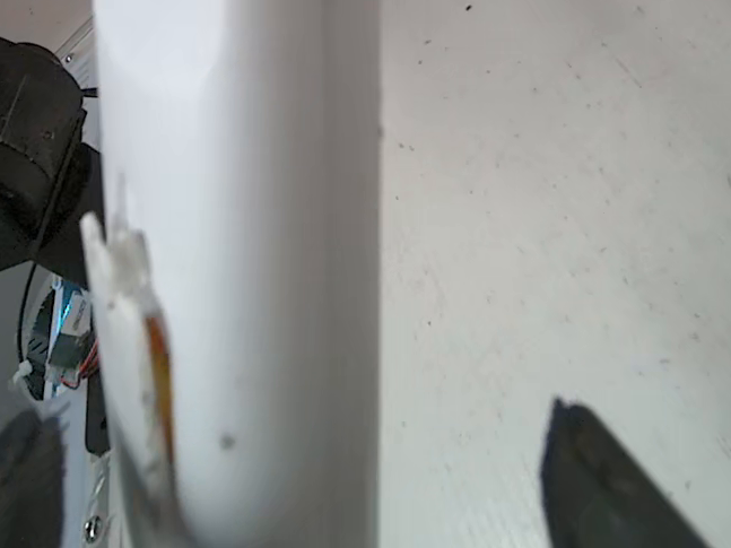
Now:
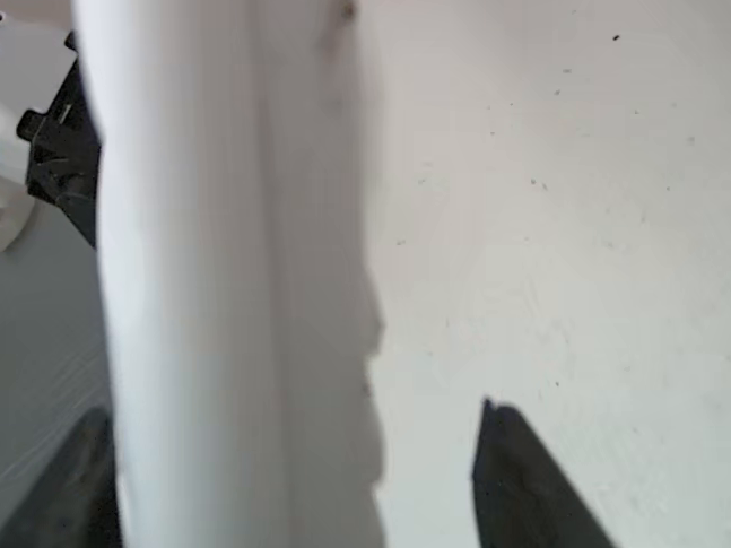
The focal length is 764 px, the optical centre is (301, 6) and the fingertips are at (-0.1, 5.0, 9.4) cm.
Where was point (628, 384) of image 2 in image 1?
[490, 312]
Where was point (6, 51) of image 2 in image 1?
out of view
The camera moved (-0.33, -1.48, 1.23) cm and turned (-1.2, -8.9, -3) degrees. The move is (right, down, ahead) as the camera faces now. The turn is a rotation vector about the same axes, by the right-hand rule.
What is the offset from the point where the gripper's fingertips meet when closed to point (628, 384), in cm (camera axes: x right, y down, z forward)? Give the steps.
Same point in image 1: (490, 312)
Lens distortion: small
Without the rotation = (490, 312) rotated by (1.2, 8.9, 3) degrees = (603, 322)
Shift in y = 322 - 384 = -62 px
Pixels from centre = 322 - 6 = 316 px
Depth = (focal length × move down - pixels from centre × move ahead) / shift = (764 × (-1.48) - 316 × 1.23) / (-62) = (-1130.72 - 388.68) / (-62) = -1519.4 / (-62) = 24.5 cm
Right of the camera ≈ 10.5 cm
Down from the camera ≈ 11.4 cm
From the fingertips = (right, down, depth) - fingertips = (10.5, 11.4, 24.5) - (-0.1, 5.0, 9.4) = (10.6, 6.4, 15.1) cm
Between the fingers? no
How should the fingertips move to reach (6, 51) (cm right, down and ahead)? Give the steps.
Same point in image 1: out of view, so can't triangulate
Depth by eye ≈ 33.0 cm
Right of the camera ≈ -12.8 cm
Down from the camera ≈ 1.8 cm
From the fingertips = (right, down, depth) - fingertips = (-12.8, 1.8, 33.0) - (-0.1, 5.0, 9.4) = (-12.7, -3.2, 23.6) cm
Between the fingers? no
